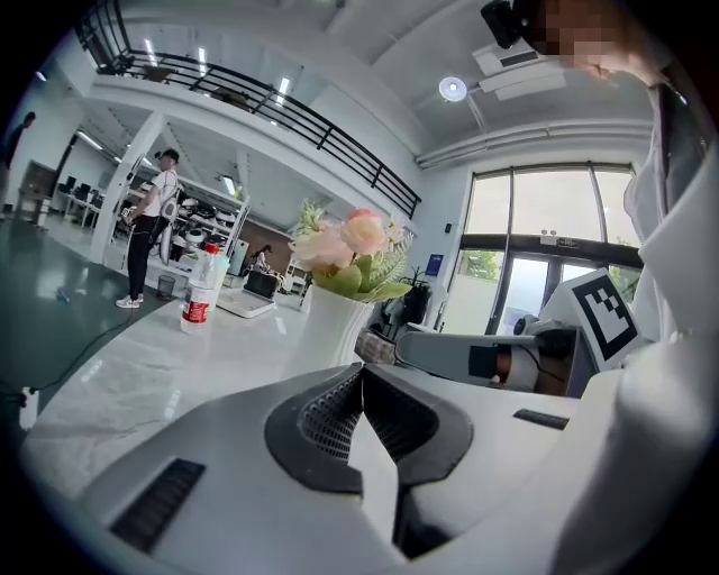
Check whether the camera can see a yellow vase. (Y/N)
N

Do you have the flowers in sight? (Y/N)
Y

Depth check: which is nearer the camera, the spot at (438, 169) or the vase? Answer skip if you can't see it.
the vase

